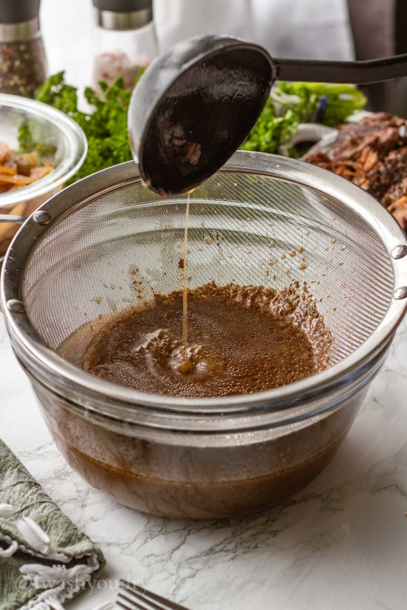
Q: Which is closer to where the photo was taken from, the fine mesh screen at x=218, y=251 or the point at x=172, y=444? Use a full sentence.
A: The fine mesh screen at x=218, y=251 and the point at x=172, y=444 differ in depth, and the closer of them is the point at x=172, y=444.
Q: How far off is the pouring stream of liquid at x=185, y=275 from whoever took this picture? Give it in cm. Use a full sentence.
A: Seen from the camera, the pouring stream of liquid at x=185, y=275 lies at a depth of 57.7 cm.
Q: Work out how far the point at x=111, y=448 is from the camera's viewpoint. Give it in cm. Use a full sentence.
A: Measured from the camera, the point at x=111, y=448 is 46.4 cm away.
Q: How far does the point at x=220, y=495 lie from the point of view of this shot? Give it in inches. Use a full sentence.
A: Measured from the camera, the point at x=220, y=495 is 18.6 in away.
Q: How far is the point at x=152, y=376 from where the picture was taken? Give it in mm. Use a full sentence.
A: In this image, the depth of the point at x=152, y=376 is roughly 546 mm.
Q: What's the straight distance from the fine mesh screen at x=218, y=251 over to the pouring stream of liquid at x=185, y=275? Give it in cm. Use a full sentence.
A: Measured in 3D, the distance from the fine mesh screen at x=218, y=251 to the pouring stream of liquid at x=185, y=275 is 5.6 cm.
